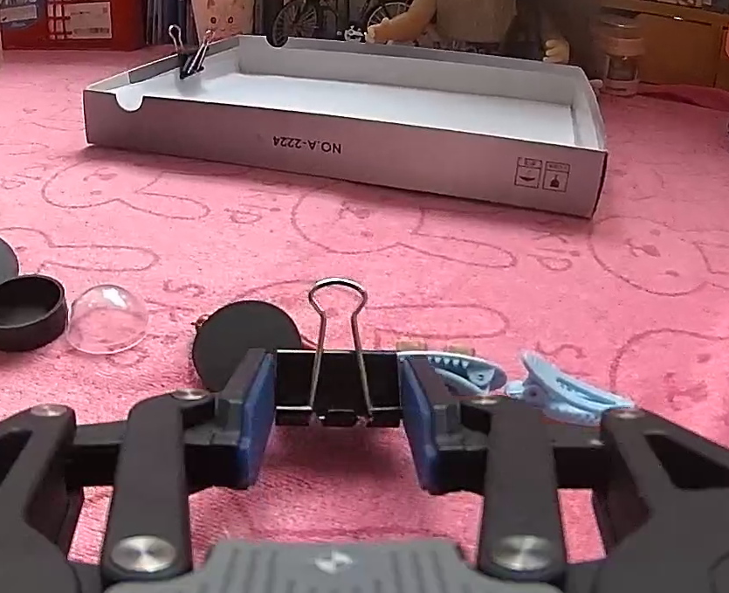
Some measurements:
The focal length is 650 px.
### Distance of the spot at [489, 261] relative to the spot at [102, 444]? [centimeters] Just the number.
20.8

### Next: the spot at [102, 444] or the spot at [56, 106], which is closer to the camera?
spot at [102, 444]

### What's the depth to the spot at [436, 502]? [centimeters] Just the number.
15.9

### Order the spot at [498, 172] and the spot at [694, 425] by distance to the camera: which is closest?
spot at [694, 425]

### Which object has the greater depth, the spot at [568, 435] or the spot at [489, 261]?
spot at [489, 261]

